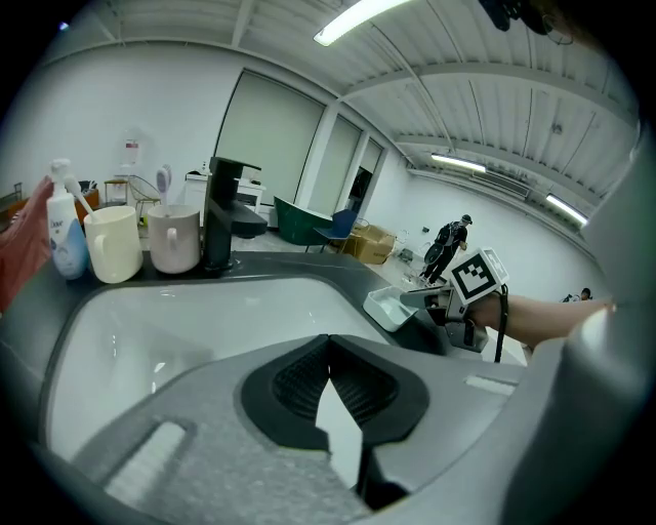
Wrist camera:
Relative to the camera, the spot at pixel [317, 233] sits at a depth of 2.41 m.
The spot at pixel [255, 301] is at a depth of 0.22 m.
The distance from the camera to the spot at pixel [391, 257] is 3.83 m.
